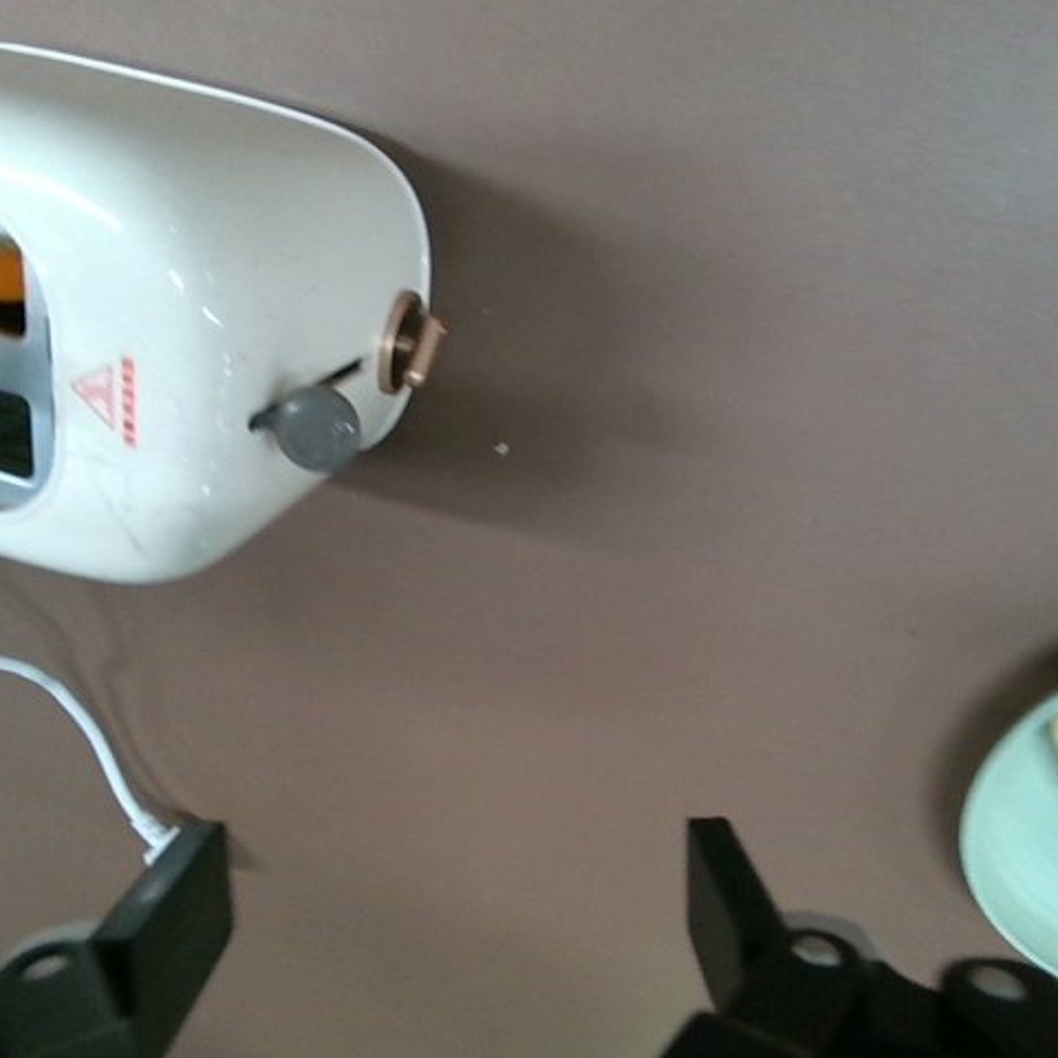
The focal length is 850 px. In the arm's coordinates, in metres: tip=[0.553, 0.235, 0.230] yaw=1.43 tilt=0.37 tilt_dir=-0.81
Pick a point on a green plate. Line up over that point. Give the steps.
Green plate: at (1050, 882)
Spot straight below the gripper: (624, 437)
Gap right in the picture ≈ 0.204 m
Gap up in the picture ≈ -0.200 m
Picture right, in the arm's axes = (cos(yaw), sin(yaw)) = (cos(1.43), sin(1.43)) = (0.140, 0.990)
Picture up, in the arm's axes = (-sin(yaw), cos(yaw)) = (-0.990, 0.140)
Move = gap right * picture right + gap up * picture up = 0.204 * (0.140, 0.990) + (-0.200) * (-0.990, 0.140) = (0.227, 0.174) m
New position = tip + move = (0.553, 0.235) + (0.227, 0.174) = (0.780, 0.409) m
Length of the move = sqrt(0.227^2 + 0.174^2) = 0.286 m
Already lined up (within 0.02 m)? 0.286 >= 0.02, so no
